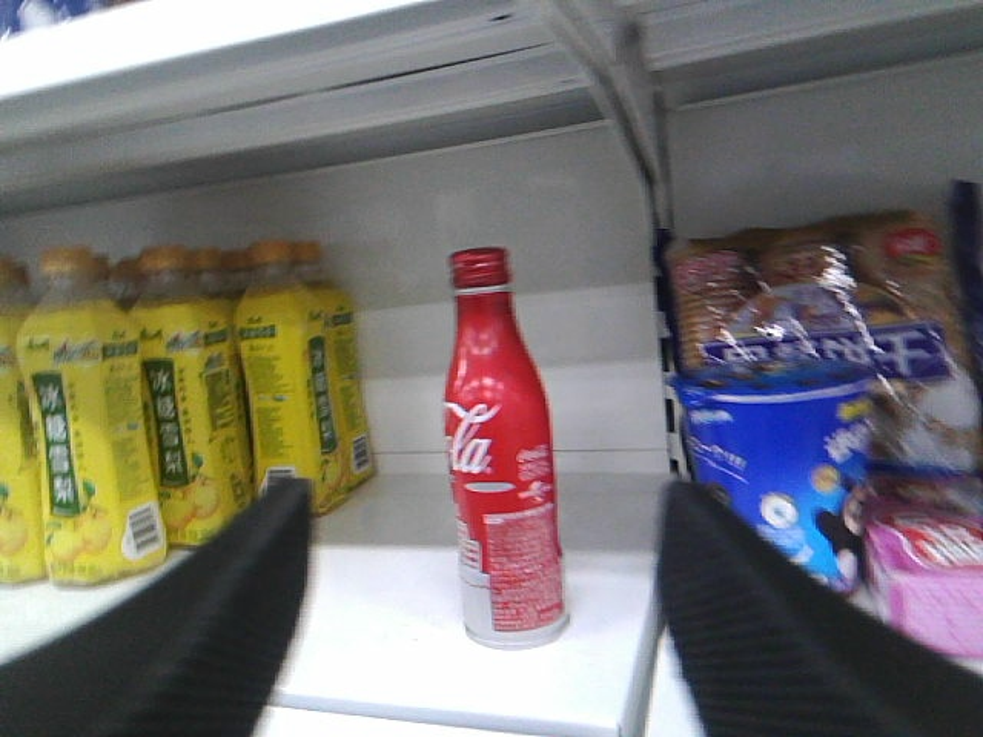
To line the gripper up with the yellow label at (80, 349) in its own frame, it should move 25.2cm to the left and 10.0cm down.
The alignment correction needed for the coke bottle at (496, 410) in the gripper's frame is 0.3cm to the right and 8.2cm down.
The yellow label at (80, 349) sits 46.8cm from the camera.
